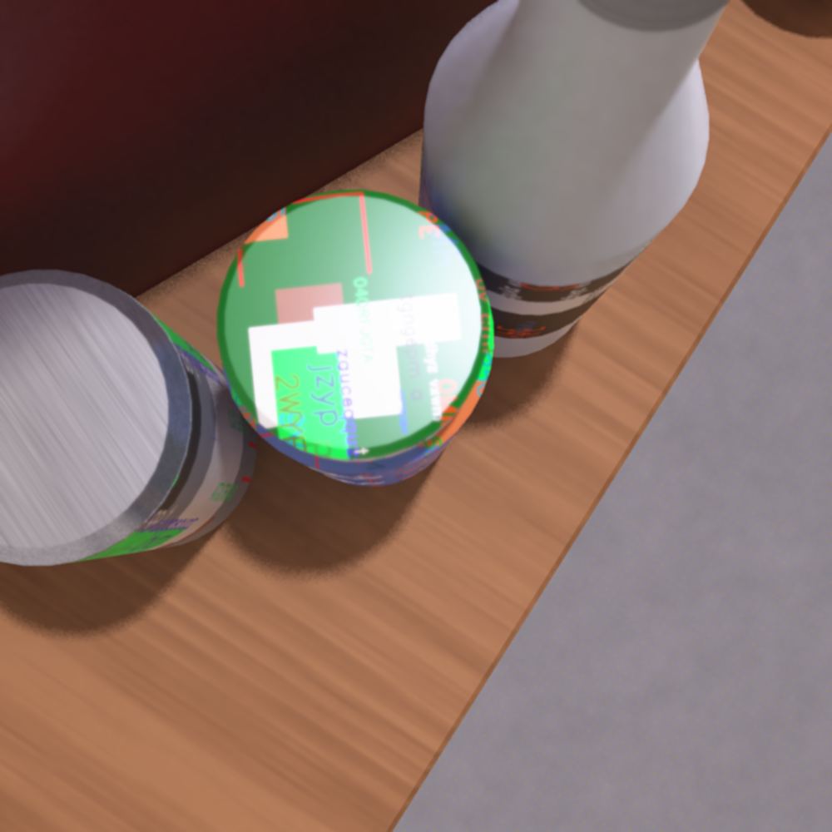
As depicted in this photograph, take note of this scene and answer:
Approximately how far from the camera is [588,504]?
358 mm

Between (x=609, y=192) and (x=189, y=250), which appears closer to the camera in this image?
(x=609, y=192)

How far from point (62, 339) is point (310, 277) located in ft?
0.199

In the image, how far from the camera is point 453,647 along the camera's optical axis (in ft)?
1.159

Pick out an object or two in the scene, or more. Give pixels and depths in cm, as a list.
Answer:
- can (108,426): 23.6 cm

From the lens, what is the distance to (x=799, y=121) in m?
0.371

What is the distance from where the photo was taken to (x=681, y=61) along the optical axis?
166 millimetres

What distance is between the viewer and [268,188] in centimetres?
33.7

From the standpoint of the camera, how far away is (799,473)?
1.179m

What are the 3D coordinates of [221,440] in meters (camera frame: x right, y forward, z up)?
(-0.051, 0.283, -0.006)

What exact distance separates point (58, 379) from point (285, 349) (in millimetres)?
56

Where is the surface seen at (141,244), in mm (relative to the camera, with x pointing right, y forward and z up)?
(-81, 319, 51)

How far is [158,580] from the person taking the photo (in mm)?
353

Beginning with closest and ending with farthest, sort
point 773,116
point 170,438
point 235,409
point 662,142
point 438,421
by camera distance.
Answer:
1. point 662,142
2. point 438,421
3. point 170,438
4. point 235,409
5. point 773,116

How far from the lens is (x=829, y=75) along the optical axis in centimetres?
37.2

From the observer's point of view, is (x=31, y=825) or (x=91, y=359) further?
(x=31, y=825)

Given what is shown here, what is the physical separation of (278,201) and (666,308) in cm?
13.4

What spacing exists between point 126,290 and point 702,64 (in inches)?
8.25
